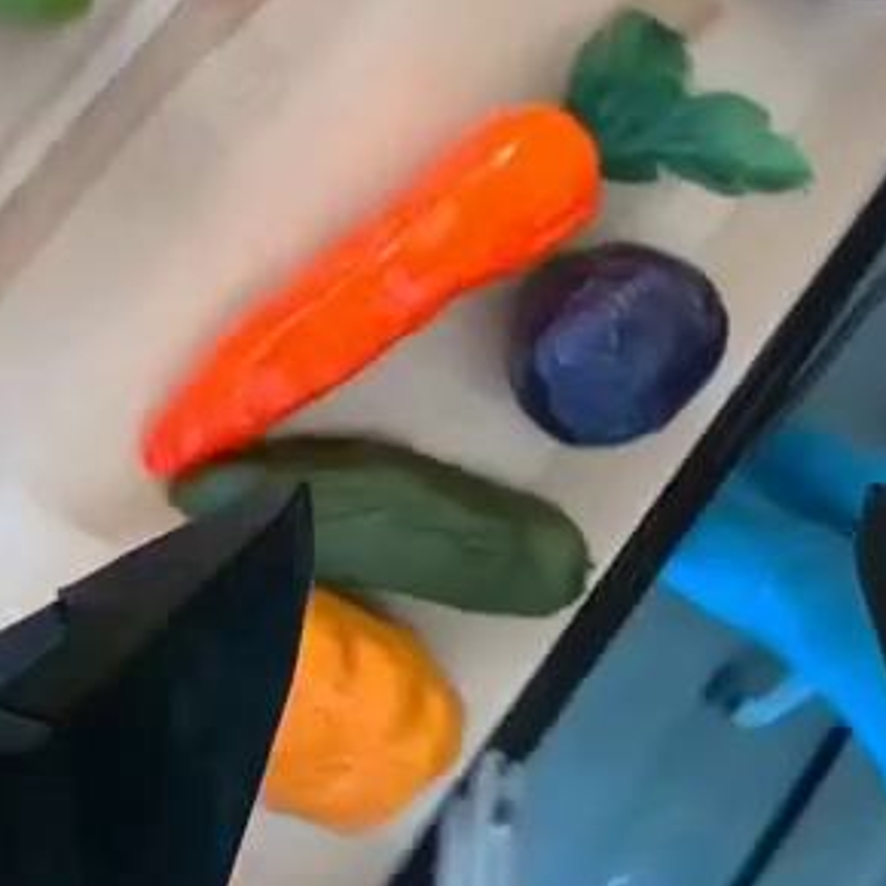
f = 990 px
A gripper closing on the purple round fruit near x=621, y=346 needs an opening of about 2.6 in.
Between the carrot and the purple round fruit near x=621, y=346, the one lying at greater depth is the purple round fruit.
The distance of the purple round fruit near x=621, y=346 from the cucumber near x=404, y=527 is about 3.1 in.
The estimated distance from the carrot near x=374, y=285 to the orange fruit near x=346, y=713 is 4.4 in.
